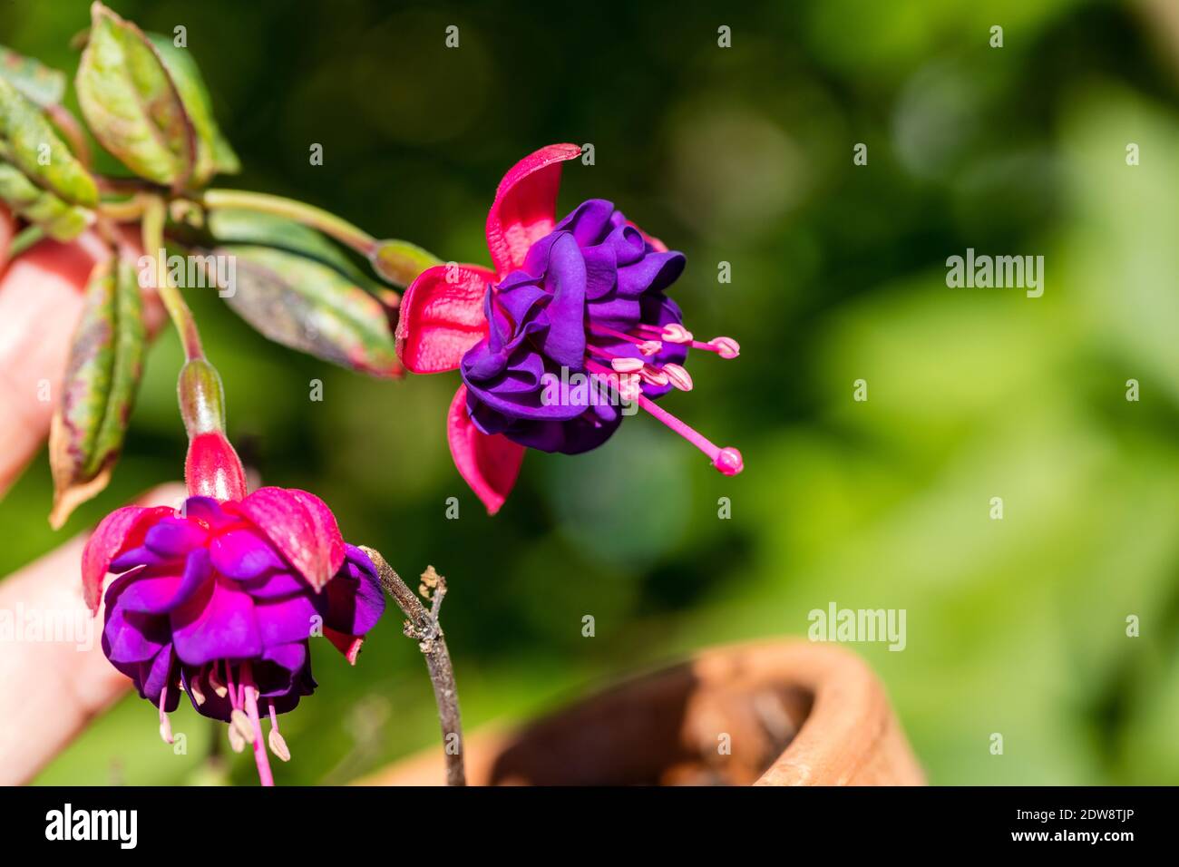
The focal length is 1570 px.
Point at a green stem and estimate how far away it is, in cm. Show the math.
Position in the image: (295, 214)
Edge pixels: (205, 190), (375, 239)
Apparent size = sqrt((375 - 205)^2 + (239 - 190)^2) = 177 px
True size ≈ 2.6 cm
Depth = focal length * true size / apparent size = 1570 * 2.6 / 177 = 23.1 cm
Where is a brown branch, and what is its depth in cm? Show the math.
Position in the image: (432, 652)
Edge pixels: (377, 551), (464, 784)
Apparent size = sqrt((464 - 377)^2 + (784 - 551)^2) = 249 px
True size ≈ 3.3 cm
Depth = focal length * true size / apparent size = 1570 * 3.3 / 249 = 20.8 cm
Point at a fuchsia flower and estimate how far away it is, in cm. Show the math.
Position in the image: (552, 332)
Edge pixels: (484, 501), (605, 200)
Apparent size = sqrt((605 - 484)^2 + (501 - 200)^2) = 324 px
True size ≈ 4.4 cm
Depth = focal length * true size / apparent size = 1570 * 4.4 / 324 = 21.3 cm
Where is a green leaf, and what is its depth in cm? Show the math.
Position in the image: (97, 388)
Edge pixels: (57, 528), (125, 261)
Apparent size = sqrt((125 - 57)^2 + (528 - 261)^2) = 276 px
True size ≈ 4.1 cm
Depth = focal length * true size / apparent size = 1570 * 4.1 / 276 = 23.3 cm
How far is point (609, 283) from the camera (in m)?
0.211
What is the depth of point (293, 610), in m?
0.191
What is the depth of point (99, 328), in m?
0.233
